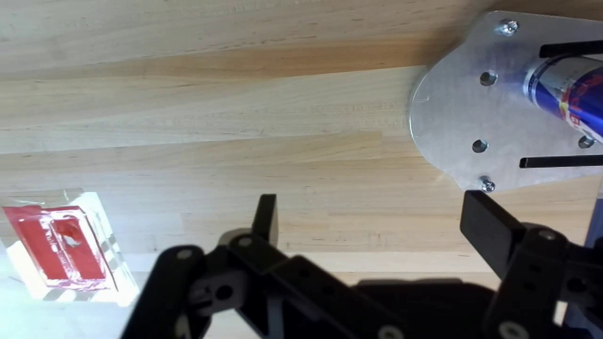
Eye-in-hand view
Tell me if pixel (153, 158) is nearer to the camera than 0.2 m. (yes/no)
=> No.
Tell me if pixel (461, 83) is nearer to the camera than 0.6 m. (yes/no)
=> Yes.
Tell me if pixel (518, 288) is nearer to the camera than 0.04 m. (yes/no)
=> No.
Tell me if pixel (442, 108) is nearer to the camera than 0.19 m. (yes/no)
=> No.
Tell me if pixel (381, 68) is nearer to the camera than 0.2 m. (yes/no)
=> No.
